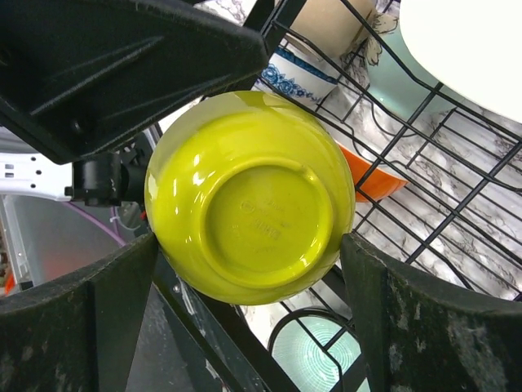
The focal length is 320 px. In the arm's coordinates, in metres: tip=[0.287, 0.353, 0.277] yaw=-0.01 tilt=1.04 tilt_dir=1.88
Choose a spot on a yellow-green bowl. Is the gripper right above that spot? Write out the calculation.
Yellow-green bowl: at (250, 193)
Where the gripper would land: (251, 240)
Gap right in the picture: about 0.011 m
Gap up in the picture: about 0.019 m
Picture right, in the arm's axes = (cos(yaw), sin(yaw)) = (cos(-0.01), sin(-0.01)) = (1.000, -0.010)
Picture up, in the arm's axes = (-sin(yaw), cos(yaw)) = (0.010, 1.000)
Move = gap right * picture right + gap up * picture up = 0.011 * (1.000, -0.010) + 0.019 * (0.010, 1.000) = (0.011, 0.019) m
New position = tip + move = (0.287, 0.353) + (0.011, 0.019) = (0.298, 0.372) m
Length of the move = sqrt(0.011^2 + 0.019^2) = 0.022 m
Lined up (within 0.02 m)? 0.022 >= 0.02, so no
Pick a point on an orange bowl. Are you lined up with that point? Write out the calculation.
Orange bowl: at (385, 181)
Where the gripper would land: (251, 240)
Gap right in the picture: about 0.037 m
Gap up in the picture: about 0.044 m
Picture right, in the arm's axes = (cos(yaw), sin(yaw)) = (cos(-0.01), sin(-0.01)) = (1.000, -0.010)
Picture up, in the arm's axes = (-sin(yaw), cos(yaw)) = (0.010, 1.000)
Move = gap right * picture right + gap up * picture up = 0.037 * (1.000, -0.010) + 0.044 * (0.010, 1.000) = (0.037, 0.044) m
New position = tip + move = (0.287, 0.353) + (0.037, 0.044) = (0.324, 0.397) m
Length of the move = sqrt(0.037^2 + 0.044^2) = 0.057 m
Lined up (within 0.02 m)? 0.057 >= 0.02, so no
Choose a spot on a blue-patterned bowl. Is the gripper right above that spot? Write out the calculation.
Blue-patterned bowl: at (289, 73)
Where the gripper would land: (251, 240)
Gap right in the picture: about -0.045 m, after correcting for the viewing angle (in raw pixels, the point is right of the landing spot)
Gap up in the picture: about 0.158 m
Picture right, in the arm's axes = (cos(yaw), sin(yaw)) = (cos(-0.01), sin(-0.01)) = (1.000, -0.010)
Picture up, in the arm's axes = (-sin(yaw), cos(yaw)) = (0.010, 1.000)
Move = gap right * picture right + gap up * picture up = -0.045 * (1.000, -0.010) + 0.158 * (0.010, 1.000) = (-0.043, 0.158) m
New position = tip + move = (0.287, 0.353) + (-0.043, 0.158) = (0.244, 0.511) m
Length of the move = sqrt((-0.043)^2 + 0.158^2) = 0.164 m
Lined up (within 0.02 m)? 0.164 >= 0.02, so no
